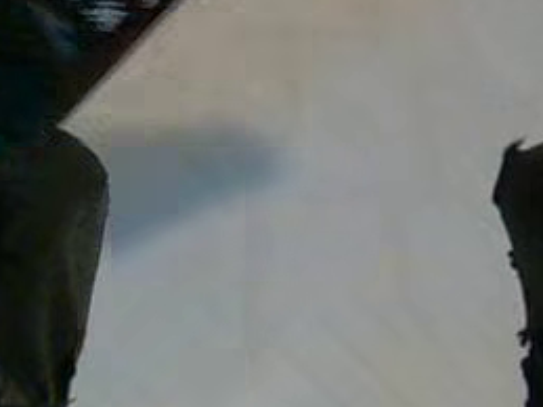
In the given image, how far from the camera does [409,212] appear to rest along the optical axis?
1.193 feet

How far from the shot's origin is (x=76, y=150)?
9.9cm

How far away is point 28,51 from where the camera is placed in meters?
0.261

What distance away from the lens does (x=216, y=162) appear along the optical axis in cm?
36.4

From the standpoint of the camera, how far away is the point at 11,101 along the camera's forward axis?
0.268 metres

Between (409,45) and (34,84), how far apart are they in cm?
23.7

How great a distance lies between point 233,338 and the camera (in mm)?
311

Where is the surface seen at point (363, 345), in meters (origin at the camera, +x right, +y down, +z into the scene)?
(0.033, 0.051, 0.317)

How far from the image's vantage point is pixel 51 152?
0.095 meters

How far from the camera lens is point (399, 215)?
362 mm

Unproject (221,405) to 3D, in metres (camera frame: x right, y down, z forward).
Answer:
(-0.017, 0.067, 0.293)

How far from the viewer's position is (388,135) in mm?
394

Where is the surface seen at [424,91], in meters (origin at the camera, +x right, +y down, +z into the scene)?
(0.076, -0.056, 0.421)

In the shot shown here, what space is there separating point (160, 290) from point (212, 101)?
10.6cm
